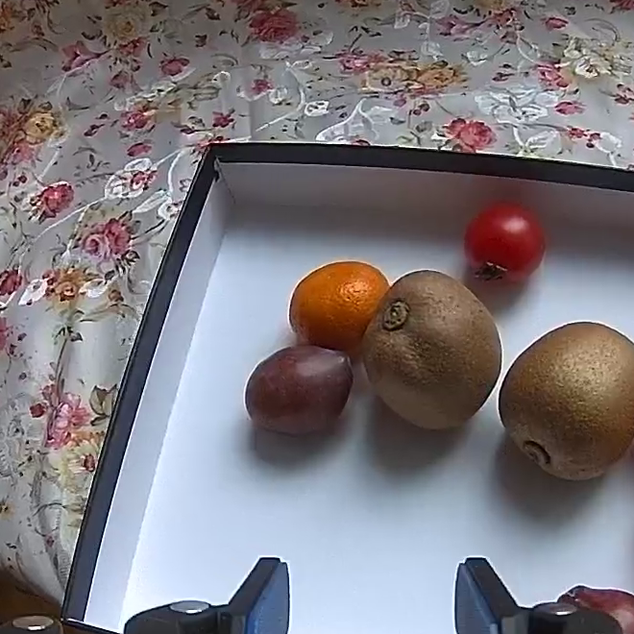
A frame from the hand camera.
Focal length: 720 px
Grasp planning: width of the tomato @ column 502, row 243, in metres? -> 0.033
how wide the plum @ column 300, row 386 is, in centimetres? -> 3.8
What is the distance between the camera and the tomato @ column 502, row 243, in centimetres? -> 27.5
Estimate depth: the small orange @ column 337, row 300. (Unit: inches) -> 10.4
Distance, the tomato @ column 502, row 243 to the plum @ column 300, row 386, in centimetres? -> 9.8
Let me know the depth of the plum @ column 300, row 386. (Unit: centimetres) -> 25.6
